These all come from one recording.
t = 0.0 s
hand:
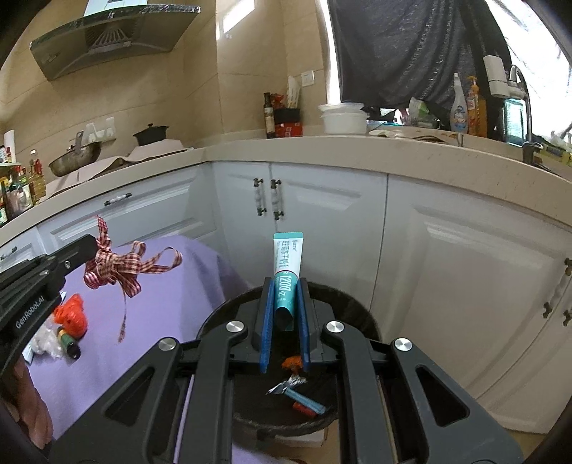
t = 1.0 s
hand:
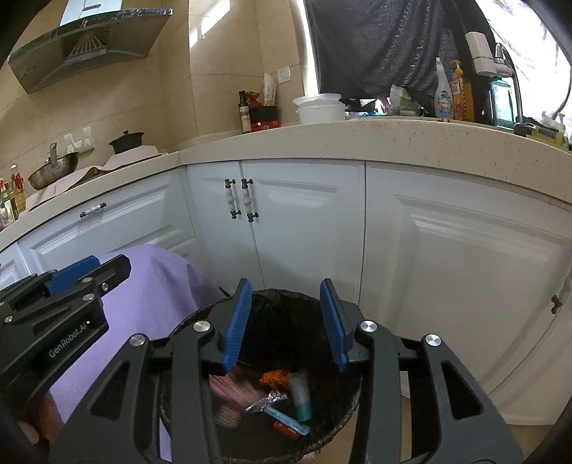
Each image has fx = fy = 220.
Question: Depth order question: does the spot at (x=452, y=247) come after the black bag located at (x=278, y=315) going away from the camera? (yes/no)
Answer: no

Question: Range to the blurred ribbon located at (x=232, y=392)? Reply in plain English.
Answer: Maybe 30 cm.

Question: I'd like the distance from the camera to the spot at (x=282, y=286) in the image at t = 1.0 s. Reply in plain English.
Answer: Somewhere near 64 cm.

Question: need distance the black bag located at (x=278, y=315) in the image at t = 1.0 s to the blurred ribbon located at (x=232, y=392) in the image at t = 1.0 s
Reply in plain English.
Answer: 17 cm

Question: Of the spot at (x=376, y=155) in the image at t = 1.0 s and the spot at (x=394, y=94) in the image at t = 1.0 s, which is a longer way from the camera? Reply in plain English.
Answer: I think the spot at (x=394, y=94) in the image at t = 1.0 s.

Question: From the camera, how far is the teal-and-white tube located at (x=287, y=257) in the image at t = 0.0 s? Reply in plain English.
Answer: I'd estimate 14 cm.

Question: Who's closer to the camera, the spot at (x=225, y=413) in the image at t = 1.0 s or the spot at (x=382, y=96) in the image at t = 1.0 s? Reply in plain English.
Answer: That's the spot at (x=225, y=413) in the image at t = 1.0 s.

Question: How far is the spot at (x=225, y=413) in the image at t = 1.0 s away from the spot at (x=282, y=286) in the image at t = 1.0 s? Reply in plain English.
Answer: Roughly 41 cm.

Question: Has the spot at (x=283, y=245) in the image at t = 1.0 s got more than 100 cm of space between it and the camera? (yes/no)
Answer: no

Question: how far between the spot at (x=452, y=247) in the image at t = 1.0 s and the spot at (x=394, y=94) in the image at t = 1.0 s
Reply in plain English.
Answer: Roughly 66 cm in a straight line.

